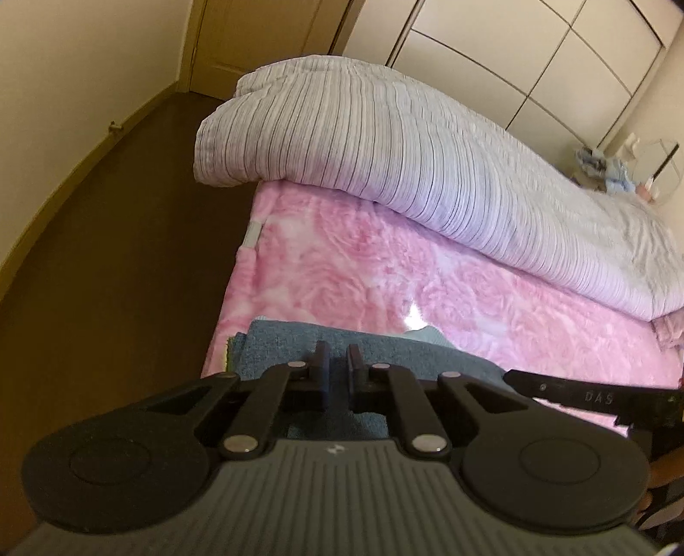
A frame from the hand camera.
**From this vantage point, how far off is the point at (390,285)? Report lengths in centimetres.**
39.5 centimetres.

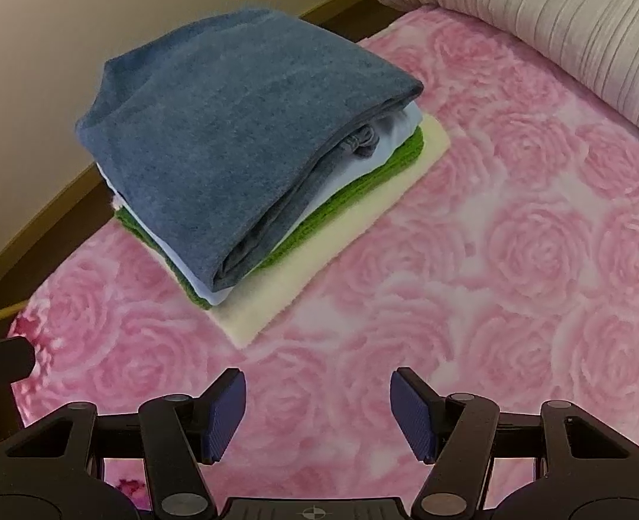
**From this vantage point, how far off is the point at (412,30)? Report lengths in centimetres.**
58.1 centimetres.

